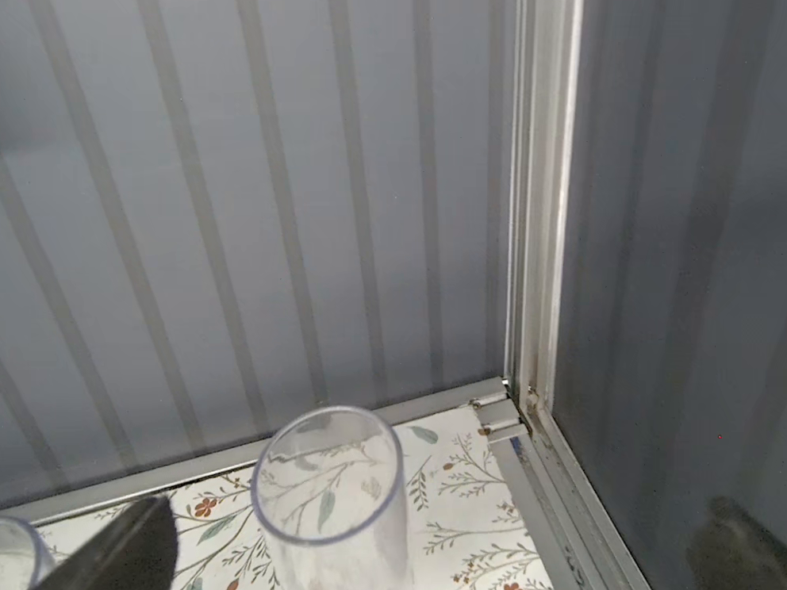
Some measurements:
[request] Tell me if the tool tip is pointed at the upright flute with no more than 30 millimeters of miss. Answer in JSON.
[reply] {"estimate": false}
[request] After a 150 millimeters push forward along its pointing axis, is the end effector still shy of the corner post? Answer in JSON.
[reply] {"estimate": true}
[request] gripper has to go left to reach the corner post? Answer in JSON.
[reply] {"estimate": false}
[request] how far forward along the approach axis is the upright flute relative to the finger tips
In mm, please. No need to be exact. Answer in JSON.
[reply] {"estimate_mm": 37}
